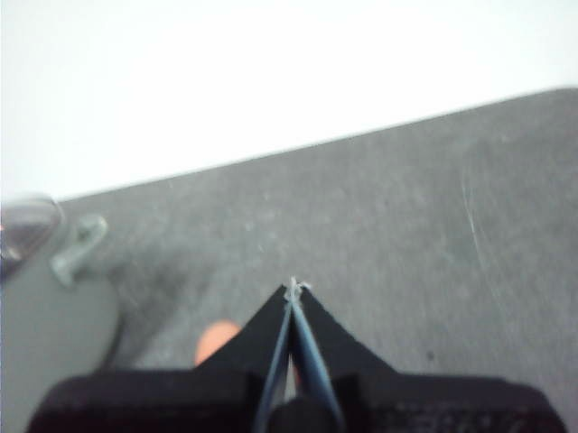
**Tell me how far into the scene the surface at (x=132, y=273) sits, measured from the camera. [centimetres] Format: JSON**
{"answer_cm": 52.5}

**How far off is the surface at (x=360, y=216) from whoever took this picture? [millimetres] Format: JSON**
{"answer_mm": 507}

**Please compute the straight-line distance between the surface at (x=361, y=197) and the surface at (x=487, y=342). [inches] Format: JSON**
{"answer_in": 11.0}

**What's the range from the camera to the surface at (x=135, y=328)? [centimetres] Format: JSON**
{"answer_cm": 42.4}

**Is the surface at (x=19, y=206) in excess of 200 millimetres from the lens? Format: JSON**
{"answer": true}

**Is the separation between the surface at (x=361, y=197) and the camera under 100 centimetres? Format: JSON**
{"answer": true}

